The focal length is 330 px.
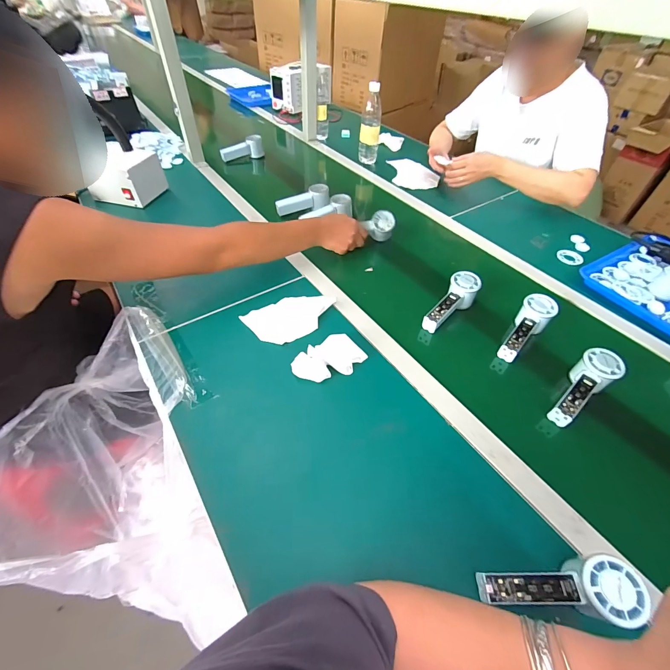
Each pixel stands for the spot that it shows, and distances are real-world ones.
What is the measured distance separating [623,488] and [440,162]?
907mm

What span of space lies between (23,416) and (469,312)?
34.15 inches

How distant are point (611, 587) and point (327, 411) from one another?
0.370 m

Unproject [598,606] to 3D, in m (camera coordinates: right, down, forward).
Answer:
(0.261, 0.269, 0.328)

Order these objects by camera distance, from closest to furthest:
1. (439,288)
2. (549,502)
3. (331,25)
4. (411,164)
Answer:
(549,502) < (439,288) < (411,164) < (331,25)

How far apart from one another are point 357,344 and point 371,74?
7.010ft

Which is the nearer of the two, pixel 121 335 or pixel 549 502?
pixel 549 502

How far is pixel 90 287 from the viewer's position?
3.194 ft

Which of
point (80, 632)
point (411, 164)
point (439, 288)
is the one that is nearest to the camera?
point (439, 288)

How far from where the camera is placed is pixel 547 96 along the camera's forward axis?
955 millimetres

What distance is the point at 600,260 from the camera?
845 mm

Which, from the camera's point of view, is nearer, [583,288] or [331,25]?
[583,288]

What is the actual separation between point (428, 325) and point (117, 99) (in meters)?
1.392

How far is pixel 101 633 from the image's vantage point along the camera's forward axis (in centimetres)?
80.1

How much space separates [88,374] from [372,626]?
0.677 meters

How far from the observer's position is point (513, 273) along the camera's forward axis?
77.0 cm

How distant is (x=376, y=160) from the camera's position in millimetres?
1145

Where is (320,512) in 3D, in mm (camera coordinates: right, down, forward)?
(-19, 234, 437)

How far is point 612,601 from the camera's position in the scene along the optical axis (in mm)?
328

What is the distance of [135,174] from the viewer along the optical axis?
2.805 feet

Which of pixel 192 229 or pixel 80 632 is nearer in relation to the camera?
pixel 192 229

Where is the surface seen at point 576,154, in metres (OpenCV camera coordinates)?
(0.680, -0.507, 0.934)

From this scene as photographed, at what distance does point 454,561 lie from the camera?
405mm
